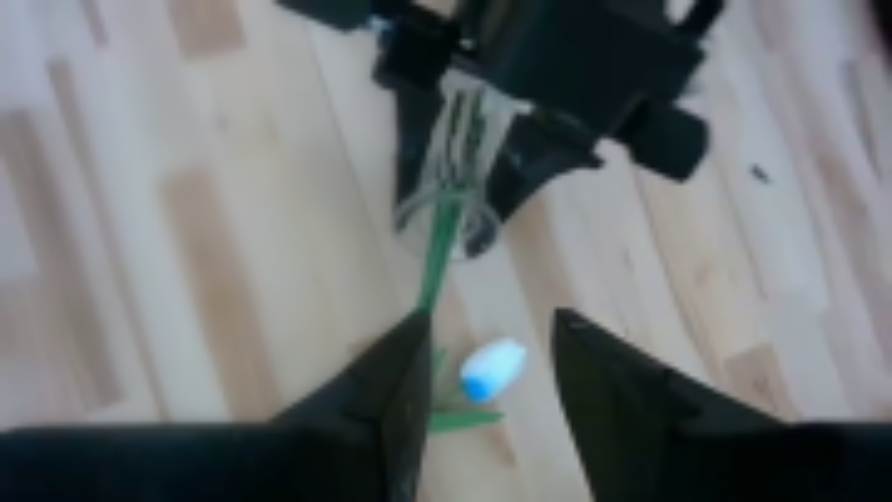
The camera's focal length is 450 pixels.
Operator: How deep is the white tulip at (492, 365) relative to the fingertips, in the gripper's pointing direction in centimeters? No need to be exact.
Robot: About 15 centimetres.
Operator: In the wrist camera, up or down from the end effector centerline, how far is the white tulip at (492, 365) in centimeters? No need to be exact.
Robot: 12 centimetres down.
